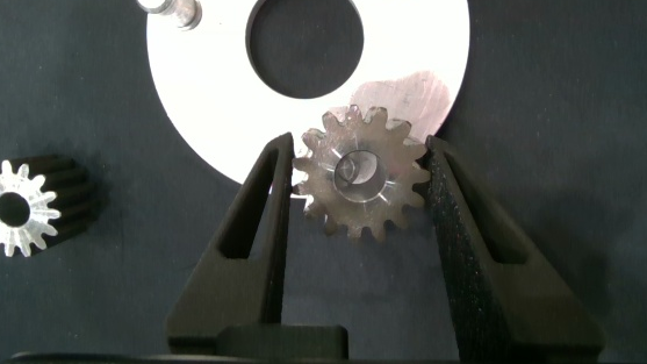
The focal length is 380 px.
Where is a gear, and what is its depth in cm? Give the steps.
Pixel: (13, 198)
Edge pixels: (25, 158), (34, 243)
Span in the image = √((34 - 25)² + (243 - 158)²) = 85 px
Real span ≈ 3.6 cm
Distance from the camera = focal length · real span / span in the image = 380 · 3.6 / 85 = 16.1 cm
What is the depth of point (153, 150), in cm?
17.3
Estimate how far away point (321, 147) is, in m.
0.11
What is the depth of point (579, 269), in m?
0.17
